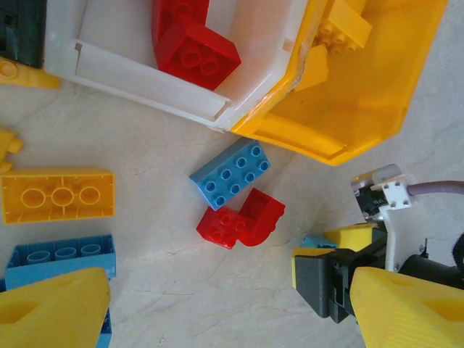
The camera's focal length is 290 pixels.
To move the yellow bin at (330, 121) to the centre of the picture, should it be slid right or left? Left
If you ran np.flipud on the photo, which side would the yellow bin at (330, 121) appear on, left or right? Right
